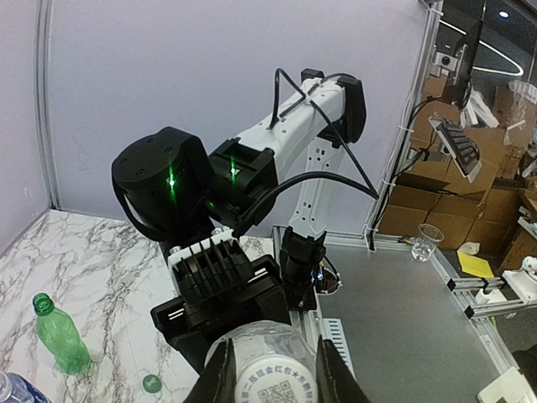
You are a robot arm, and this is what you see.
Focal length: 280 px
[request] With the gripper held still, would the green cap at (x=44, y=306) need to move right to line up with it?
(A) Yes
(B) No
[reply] A
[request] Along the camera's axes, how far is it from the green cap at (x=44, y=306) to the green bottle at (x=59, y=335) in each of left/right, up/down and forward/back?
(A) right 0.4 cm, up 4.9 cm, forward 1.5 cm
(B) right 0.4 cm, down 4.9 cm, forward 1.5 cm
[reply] B
